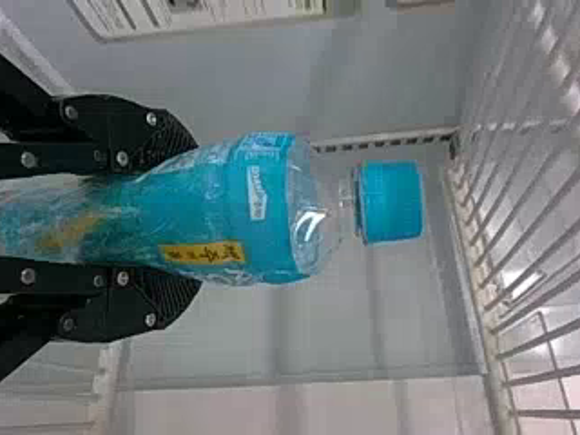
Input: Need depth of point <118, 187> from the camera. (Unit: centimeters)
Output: The camera is 13.5 centimeters from point <118, 187>.
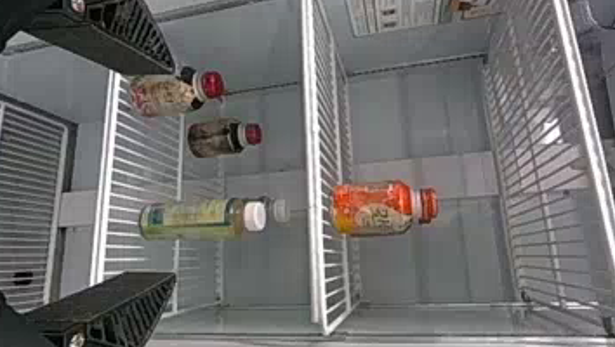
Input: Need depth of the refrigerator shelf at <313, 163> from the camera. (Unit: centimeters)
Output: The camera is 42.5 centimeters from the refrigerator shelf at <313, 163>.
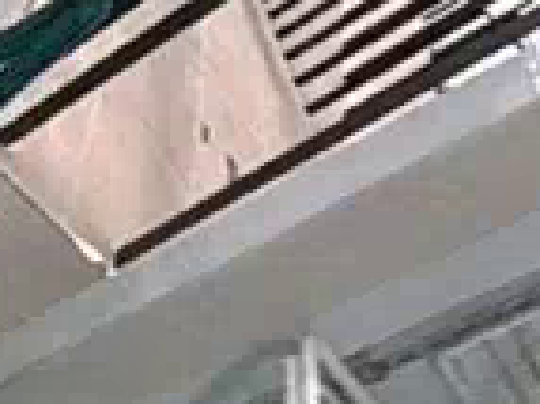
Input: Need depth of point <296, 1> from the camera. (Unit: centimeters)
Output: The camera is 406.6 centimeters from point <296, 1>.
